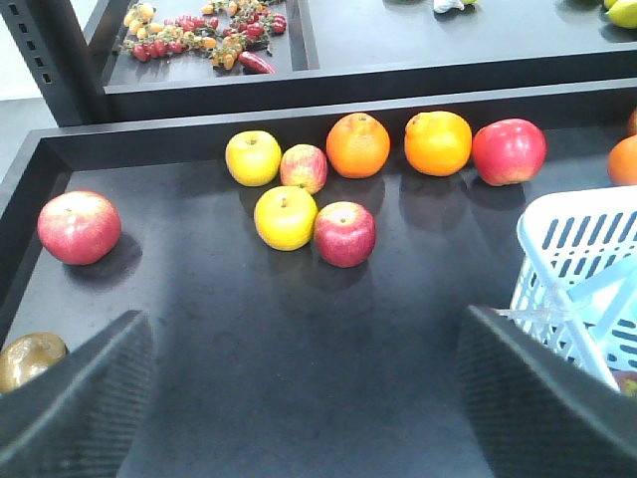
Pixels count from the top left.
Query: Distance from the end of the fingers to the white basket at x=573, y=299, please. Reply in plain English.
Result: Estimated at 33.7 cm.
